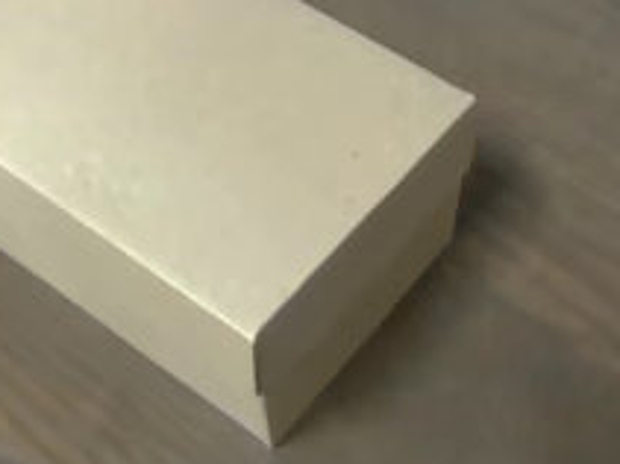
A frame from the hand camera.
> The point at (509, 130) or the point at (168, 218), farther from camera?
the point at (509, 130)
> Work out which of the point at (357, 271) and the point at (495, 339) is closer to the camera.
the point at (357, 271)
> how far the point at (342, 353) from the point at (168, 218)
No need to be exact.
about 11 centimeters
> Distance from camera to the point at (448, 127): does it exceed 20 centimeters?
yep
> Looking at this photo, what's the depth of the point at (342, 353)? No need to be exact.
about 40 centimeters
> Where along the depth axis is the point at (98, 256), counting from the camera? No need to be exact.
about 36 centimeters
